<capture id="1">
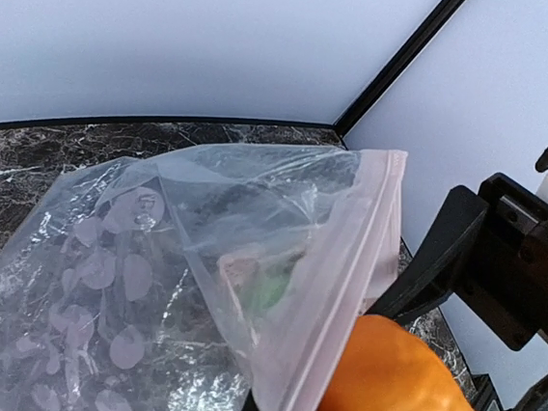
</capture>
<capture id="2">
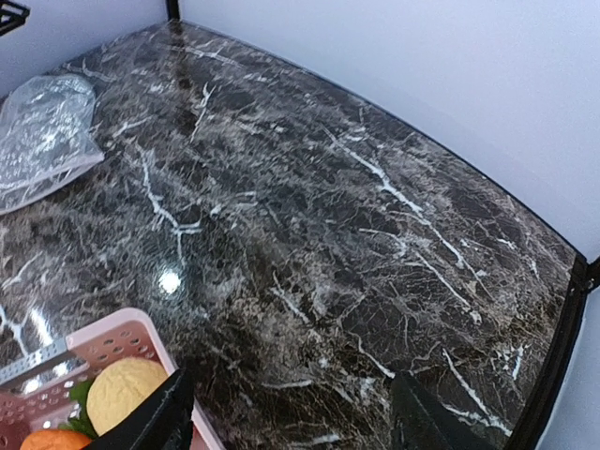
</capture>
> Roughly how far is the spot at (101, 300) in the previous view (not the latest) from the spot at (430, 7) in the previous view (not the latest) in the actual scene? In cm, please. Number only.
79.5
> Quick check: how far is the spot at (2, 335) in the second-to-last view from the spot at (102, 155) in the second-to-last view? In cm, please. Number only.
29.0
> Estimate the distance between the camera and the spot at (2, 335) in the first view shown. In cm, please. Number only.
22.3
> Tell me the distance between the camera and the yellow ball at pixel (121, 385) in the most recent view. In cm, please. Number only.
16.7
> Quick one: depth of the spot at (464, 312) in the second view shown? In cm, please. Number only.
29.0
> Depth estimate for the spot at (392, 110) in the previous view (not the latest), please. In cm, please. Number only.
74.8
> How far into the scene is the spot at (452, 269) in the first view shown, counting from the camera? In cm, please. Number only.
13.9
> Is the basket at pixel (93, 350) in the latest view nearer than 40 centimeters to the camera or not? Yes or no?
yes
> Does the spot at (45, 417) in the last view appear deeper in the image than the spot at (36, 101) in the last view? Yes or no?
no
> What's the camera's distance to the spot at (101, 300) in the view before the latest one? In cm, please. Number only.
27.6
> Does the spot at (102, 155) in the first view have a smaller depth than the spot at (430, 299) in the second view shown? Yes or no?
no
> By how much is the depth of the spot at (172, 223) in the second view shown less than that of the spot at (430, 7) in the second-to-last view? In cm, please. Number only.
24.7
